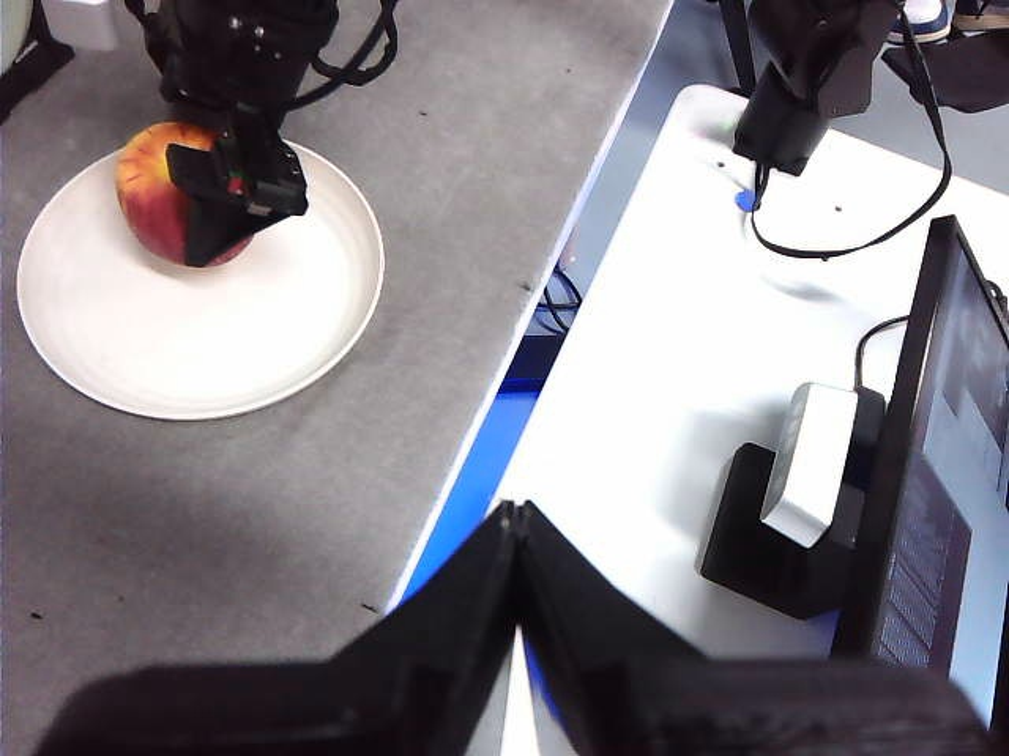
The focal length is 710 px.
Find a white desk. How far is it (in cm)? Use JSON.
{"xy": [680, 396], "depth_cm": 47.2}
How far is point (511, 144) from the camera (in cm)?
53.4
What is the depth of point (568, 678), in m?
0.078
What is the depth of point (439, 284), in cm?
47.4
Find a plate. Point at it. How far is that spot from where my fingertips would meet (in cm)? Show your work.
Where the fingertips would meet: at (522, 550), depth ≈ 12.3 cm
Plate: at (189, 337), depth ≈ 42.6 cm
Ahead = object depth - fingertip depth = 42.6 - 12.3 = 30.3 cm
Right of the fingertips ≈ -19.4 cm
Down from the fingertips ≈ -5.4 cm
Distance = √(ahead² + right² + down²) = √(30.3² + (-19.4)² + (-5.4)²) = 36.4 cm
